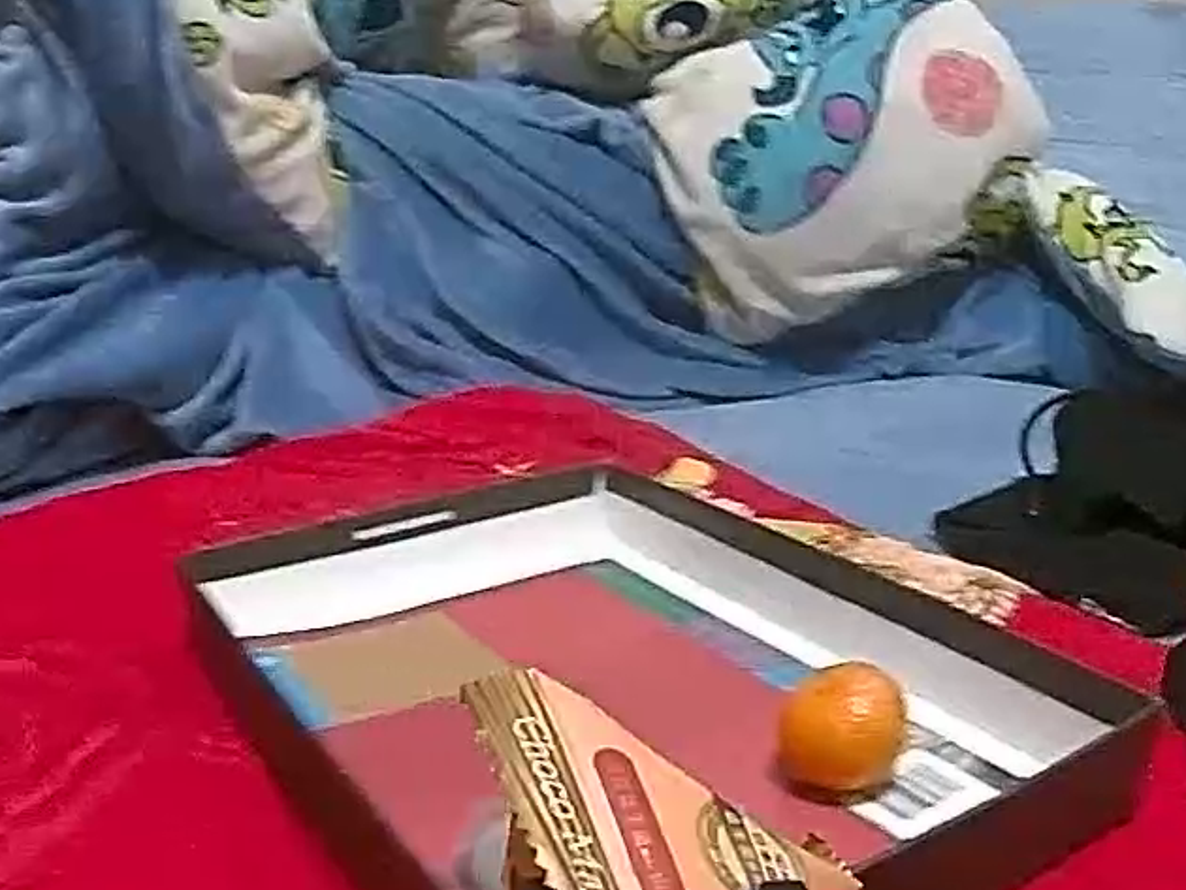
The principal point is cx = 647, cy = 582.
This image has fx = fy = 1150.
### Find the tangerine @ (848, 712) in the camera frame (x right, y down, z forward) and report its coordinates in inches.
(2.2, 1.2, 13.0)

